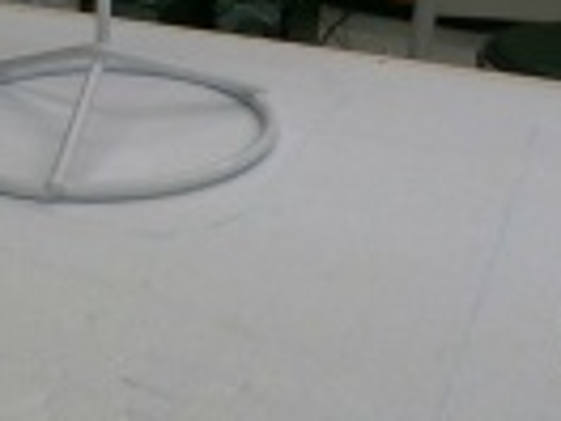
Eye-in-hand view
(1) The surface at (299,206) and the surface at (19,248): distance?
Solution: Roughly 91 millimeters.
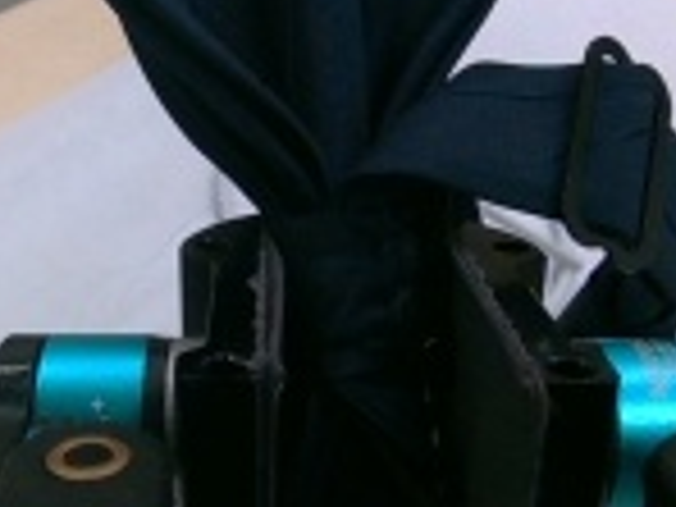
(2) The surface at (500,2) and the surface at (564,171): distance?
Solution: Roughly 437 millimeters.
